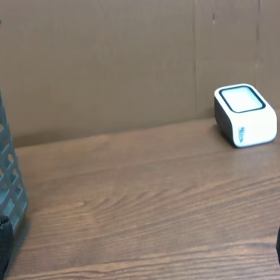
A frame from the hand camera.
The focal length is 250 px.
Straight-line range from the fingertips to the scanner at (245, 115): 17.3in.
